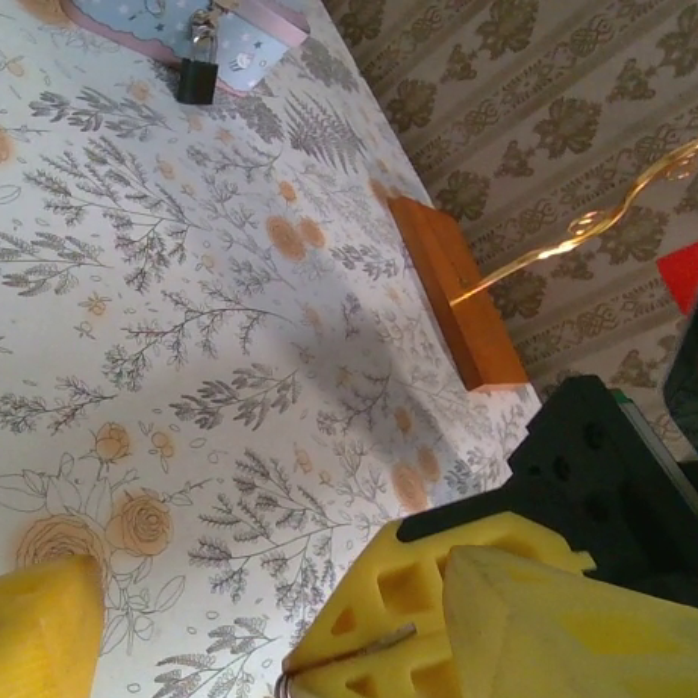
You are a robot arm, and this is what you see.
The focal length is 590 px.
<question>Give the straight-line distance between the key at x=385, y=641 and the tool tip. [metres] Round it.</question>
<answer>0.04 m.</answer>
